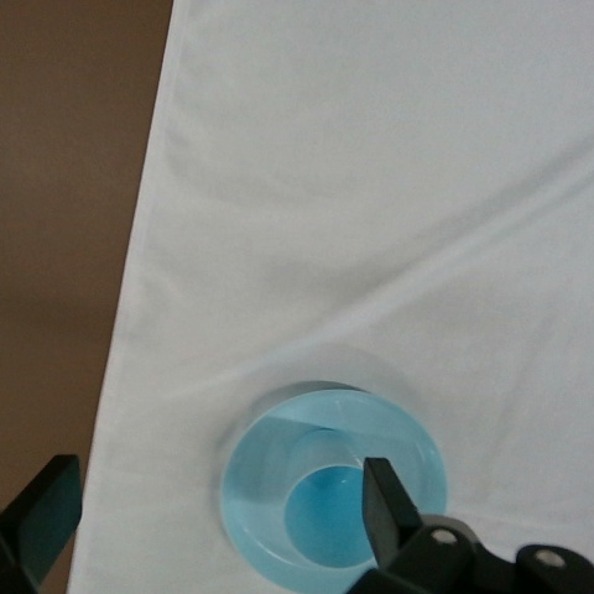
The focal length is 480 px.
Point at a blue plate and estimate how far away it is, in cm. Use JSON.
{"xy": [261, 477], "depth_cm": 39.9}
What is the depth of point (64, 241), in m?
0.37
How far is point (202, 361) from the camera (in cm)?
38.9
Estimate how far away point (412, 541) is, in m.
0.10
